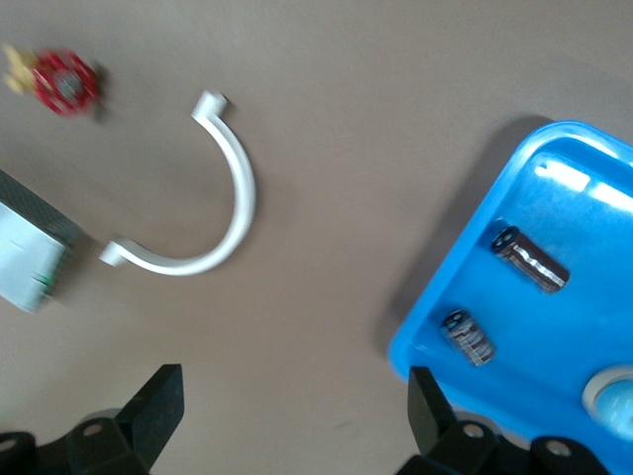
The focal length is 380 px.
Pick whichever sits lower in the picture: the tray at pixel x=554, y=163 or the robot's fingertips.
The robot's fingertips.
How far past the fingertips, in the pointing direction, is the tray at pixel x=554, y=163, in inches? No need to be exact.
6 in.
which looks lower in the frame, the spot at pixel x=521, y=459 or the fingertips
The spot at pixel x=521, y=459.
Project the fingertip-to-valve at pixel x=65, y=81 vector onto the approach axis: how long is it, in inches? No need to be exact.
7 in.
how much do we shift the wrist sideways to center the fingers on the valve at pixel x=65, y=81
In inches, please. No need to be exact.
Left: 8 in.
